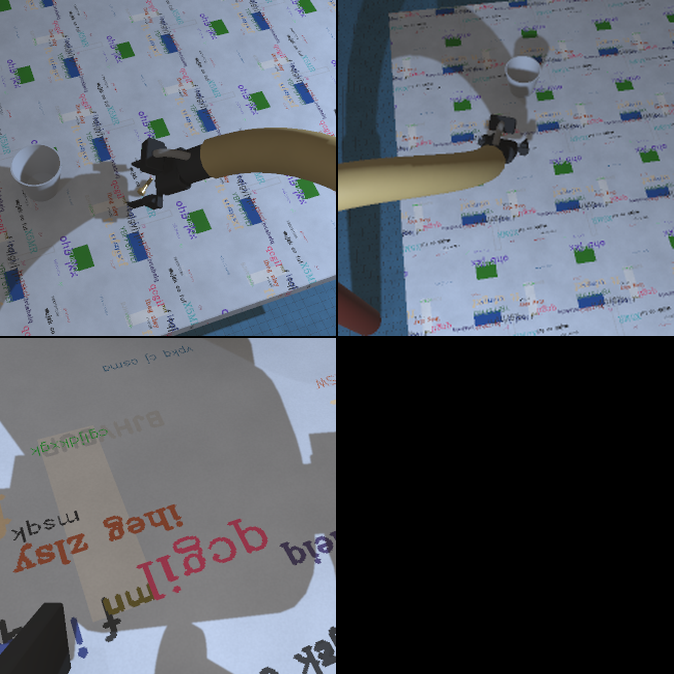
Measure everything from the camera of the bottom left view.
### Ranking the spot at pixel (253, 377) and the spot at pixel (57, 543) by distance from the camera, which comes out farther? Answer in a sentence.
Out of the spot at pixel (253, 377) and the spot at pixel (57, 543), the one further from the camera is the spot at pixel (253, 377).

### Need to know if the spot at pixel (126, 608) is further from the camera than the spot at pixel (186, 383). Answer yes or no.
no

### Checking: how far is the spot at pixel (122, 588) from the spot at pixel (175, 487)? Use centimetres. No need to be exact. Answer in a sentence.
Measured point to point, the spot at pixel (122, 588) and the spot at pixel (175, 487) are 4 cm apart.

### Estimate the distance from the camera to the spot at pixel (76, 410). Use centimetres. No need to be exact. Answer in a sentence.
The spot at pixel (76, 410) is at a depth of 16 cm.

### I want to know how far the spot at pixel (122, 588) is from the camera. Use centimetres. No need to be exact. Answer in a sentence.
The spot at pixel (122, 588) has a depth from the camera of 13 cm.

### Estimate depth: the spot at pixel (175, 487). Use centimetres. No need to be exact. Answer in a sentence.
Relative to the camera, the spot at pixel (175, 487) sits at a depth of 15 cm.

